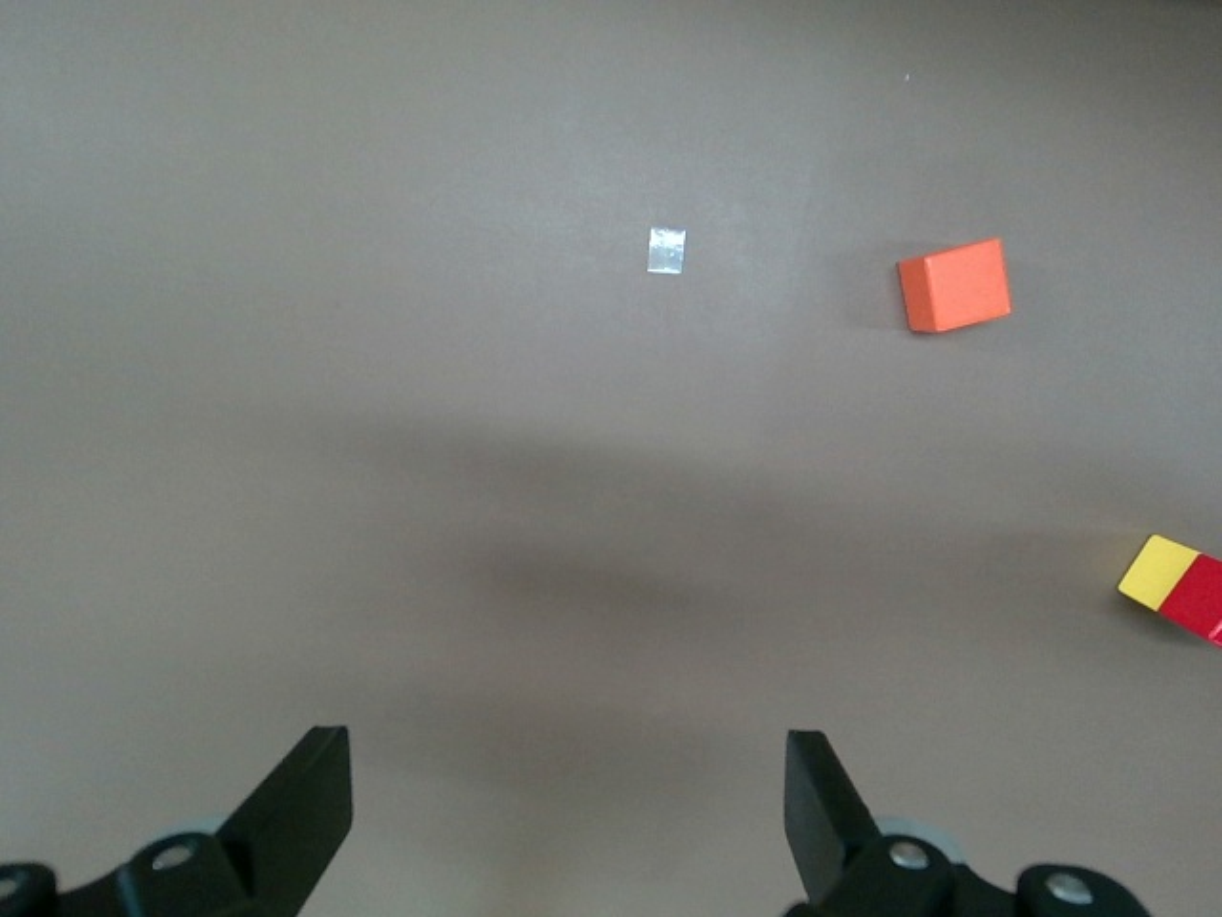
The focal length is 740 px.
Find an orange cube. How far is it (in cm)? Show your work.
Location: (955, 287)
Edges: (946, 251), (965, 327)
Size in pixels = √((965 − 946)² + (327 − 251)²) = 78 px
Real size ≈ 5.0 cm
Distance from the camera = focal length × real size ÷ size in pixels = 740 × 5.0 ÷ 78 = 47.4 cm
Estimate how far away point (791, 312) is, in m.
0.524
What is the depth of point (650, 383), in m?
0.534
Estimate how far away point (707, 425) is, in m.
0.539
